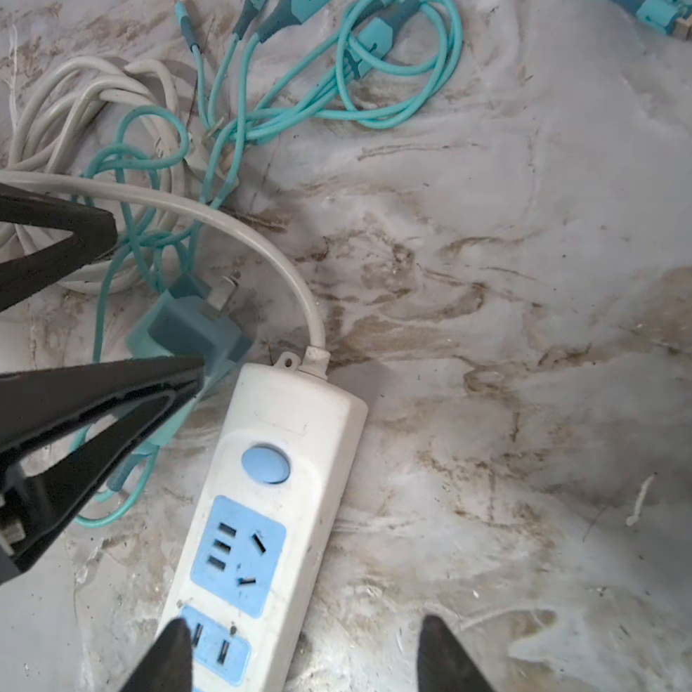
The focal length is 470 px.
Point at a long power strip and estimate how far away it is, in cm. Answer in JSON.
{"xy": [294, 424], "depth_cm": 18.3}
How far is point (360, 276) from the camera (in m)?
0.215
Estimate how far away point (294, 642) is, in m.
0.188
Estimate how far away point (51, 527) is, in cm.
14.2
